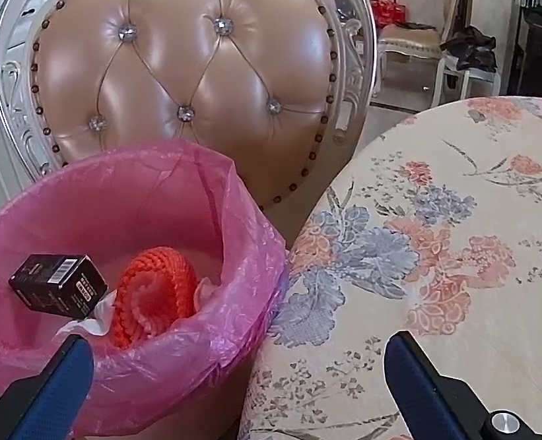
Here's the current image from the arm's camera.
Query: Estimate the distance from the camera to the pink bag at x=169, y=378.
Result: 20.1 cm.
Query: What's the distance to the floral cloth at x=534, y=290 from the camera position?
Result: 28.3 cm.
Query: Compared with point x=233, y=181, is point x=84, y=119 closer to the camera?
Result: No.
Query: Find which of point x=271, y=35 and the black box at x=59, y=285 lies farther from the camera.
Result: Point x=271, y=35.
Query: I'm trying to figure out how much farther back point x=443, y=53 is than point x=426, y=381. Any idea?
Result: 215.1 cm.
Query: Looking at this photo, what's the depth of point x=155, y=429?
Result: 32.2 cm.
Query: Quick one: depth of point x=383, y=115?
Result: 256.3 cm.
